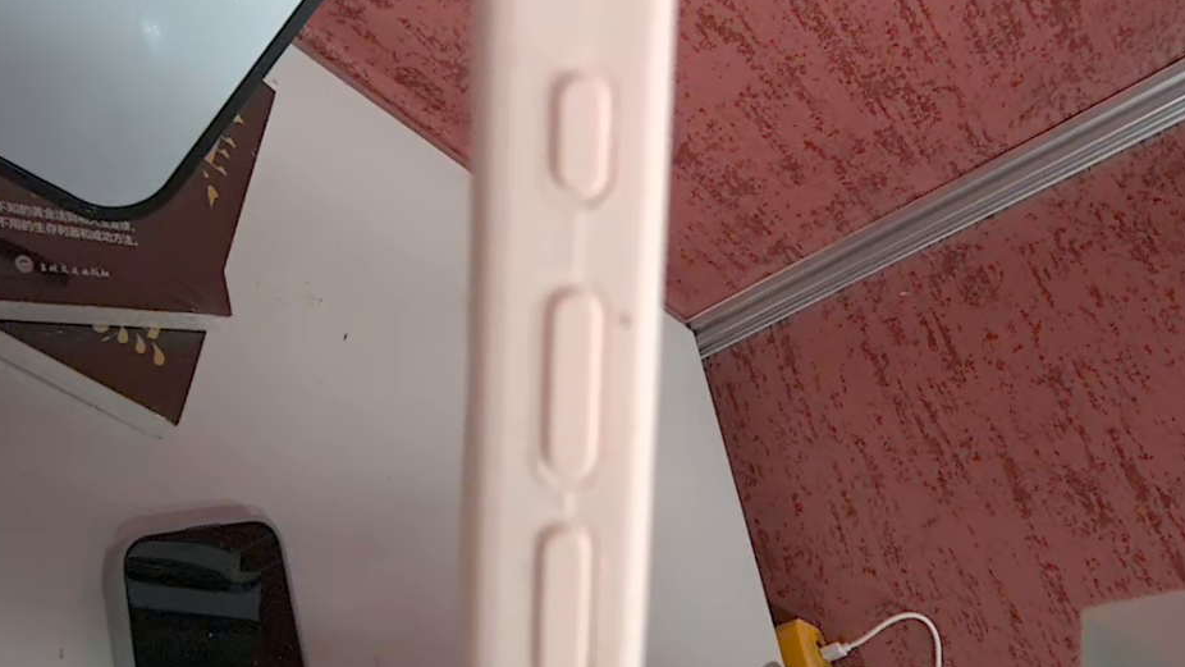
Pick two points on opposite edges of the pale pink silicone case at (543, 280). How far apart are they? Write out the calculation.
Physical span ≈ 1.1 cm
Edges: (474, 278), (662, 284)
Apparent span = √((662 − 474)² + (284 − 278)²) = 188 px
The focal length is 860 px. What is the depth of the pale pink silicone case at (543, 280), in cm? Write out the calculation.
Depth = focal length × physical span ÷ apparent span = 860 × 1.1 ÷ 188 = 5.0 cm
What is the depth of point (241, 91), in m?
0.31
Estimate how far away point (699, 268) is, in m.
0.90
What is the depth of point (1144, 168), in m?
0.77
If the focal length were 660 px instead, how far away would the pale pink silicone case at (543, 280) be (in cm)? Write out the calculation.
Depth = focal length × physical span ÷ apparent span = 660 × 1.1 ÷ 188 = 3.9 cm
